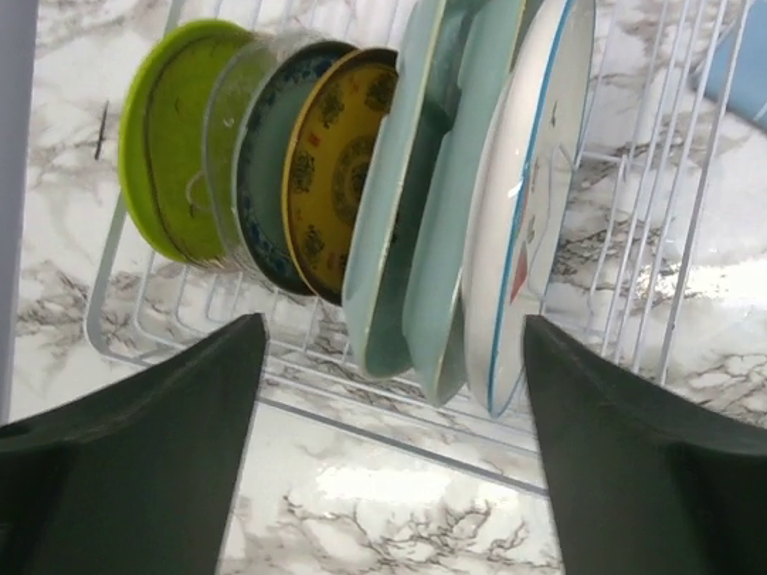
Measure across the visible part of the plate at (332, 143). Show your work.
Real size ≈ 12.1 cm
Edges: (301, 275), (358, 51)
Size in the image = sqrt((358 - 301)^2 + (275 - 51)^2) = 231 px
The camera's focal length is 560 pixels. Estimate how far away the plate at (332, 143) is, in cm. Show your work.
Distance = focal length * real size / size in the image = 560 * 12.1 / 231 = 29.3 cm
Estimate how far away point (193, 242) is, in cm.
31.1
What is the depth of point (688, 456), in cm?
6.7
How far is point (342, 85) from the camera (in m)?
0.30
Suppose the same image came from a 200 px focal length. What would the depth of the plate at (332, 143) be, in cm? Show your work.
Distance = focal length * real size / size in the image = 200 * 12.1 / 231 = 10.5 cm
